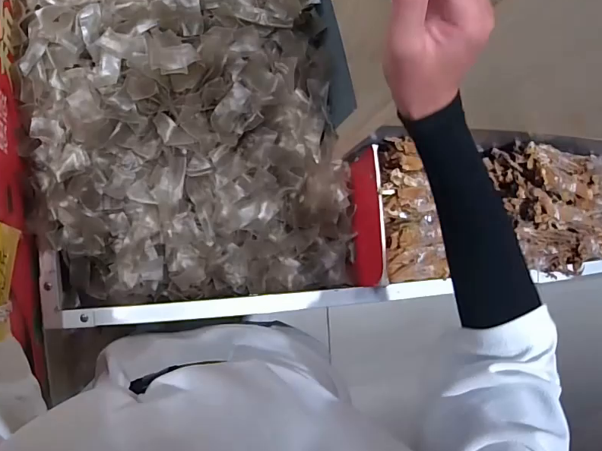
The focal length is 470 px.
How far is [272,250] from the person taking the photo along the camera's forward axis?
69.7 centimetres

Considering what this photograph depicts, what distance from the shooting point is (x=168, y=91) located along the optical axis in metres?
0.557

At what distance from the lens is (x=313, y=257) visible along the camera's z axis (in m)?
0.720

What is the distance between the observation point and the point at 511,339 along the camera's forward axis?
1.169 ft

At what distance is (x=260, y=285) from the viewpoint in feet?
2.313

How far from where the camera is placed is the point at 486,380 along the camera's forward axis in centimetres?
34.0

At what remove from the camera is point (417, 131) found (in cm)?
31.1

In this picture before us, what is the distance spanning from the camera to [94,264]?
626mm

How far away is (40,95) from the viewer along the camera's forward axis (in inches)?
22.03
